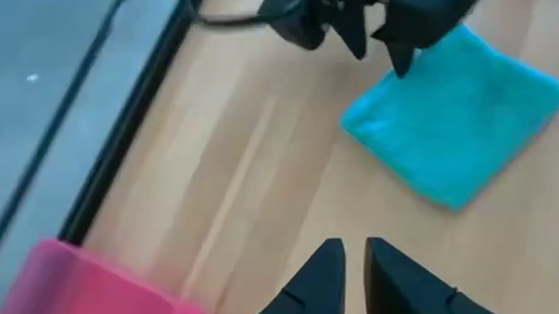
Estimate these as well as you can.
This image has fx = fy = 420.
**Question:** Say the depth of the surface at column 104, row 117. In meters, please.
**Answer:** 1.713 m

**Question:** What is the depth value of the surface at column 520, row 132? In meters, please.
**Answer:** 0.360 m

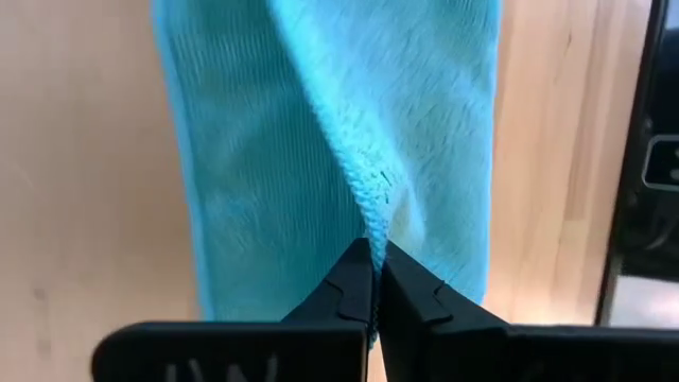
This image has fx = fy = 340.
**Question:** Say the depth of the surface at column 257, row 54. In meters, please.
**Answer:** 0.119 m

**Question:** What is the depth value of the surface at column 131, row 279? In meters, please.
**Answer:** 0.114 m

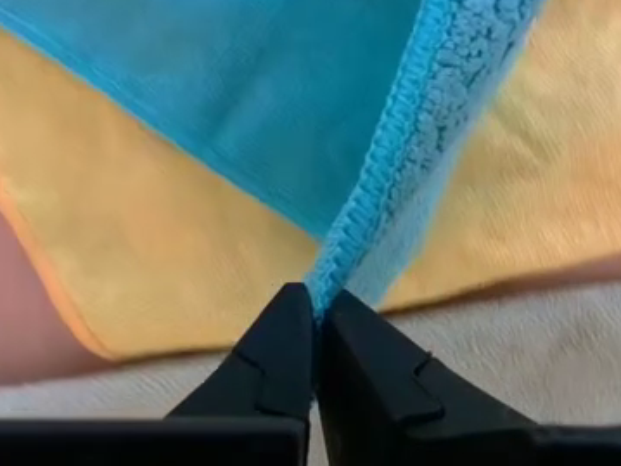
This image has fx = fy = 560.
**Question:** Say the depth of the surface at column 210, row 333. In meters, please.
**Answer:** 0.192 m

**Question:** What is the depth value of the surface at column 341, row 23? In meters, please.
**Answer:** 0.171 m

